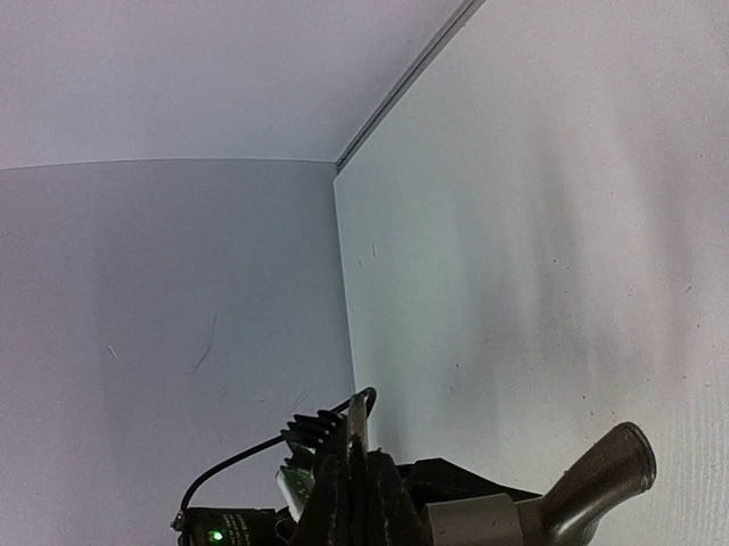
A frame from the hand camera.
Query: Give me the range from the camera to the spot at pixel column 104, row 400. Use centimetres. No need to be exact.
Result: 58
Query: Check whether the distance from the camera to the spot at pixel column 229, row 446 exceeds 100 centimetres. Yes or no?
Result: no
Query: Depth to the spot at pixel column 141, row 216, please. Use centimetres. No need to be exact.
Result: 67
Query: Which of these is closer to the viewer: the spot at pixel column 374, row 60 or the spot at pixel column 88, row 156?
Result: spot at pixel column 374, row 60
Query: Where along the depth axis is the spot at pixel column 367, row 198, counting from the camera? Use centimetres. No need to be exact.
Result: 65
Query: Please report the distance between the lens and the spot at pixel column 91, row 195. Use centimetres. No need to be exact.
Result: 63
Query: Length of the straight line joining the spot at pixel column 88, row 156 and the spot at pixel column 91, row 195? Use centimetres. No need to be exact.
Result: 8
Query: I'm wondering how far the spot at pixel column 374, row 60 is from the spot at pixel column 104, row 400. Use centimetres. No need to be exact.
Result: 72
